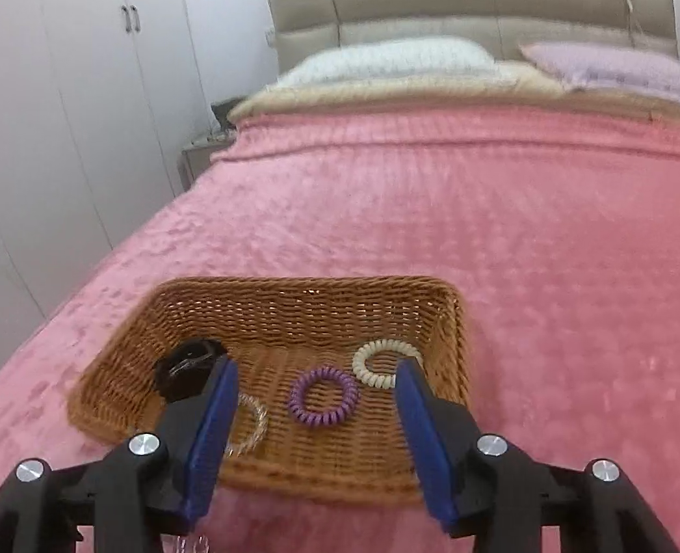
depth to pixel (270, 142)	101.2 centimetres
depth of pixel (194, 45)	176.2 centimetres
depth to pixel (235, 118)	116.9 centimetres
distance from pixel (270, 142) to pixel (175, 377)	85.4 centimetres
depth order pixel (175, 377) vs pixel (612, 333) - farther	Pixel (612, 333)
distance from camera to pixel (392, 353)	33.1 centimetres
viewer distance to pixel (486, 30)	132.2 centimetres
3D dist pixel (235, 118) to pixel (194, 45)	102.5 centimetres
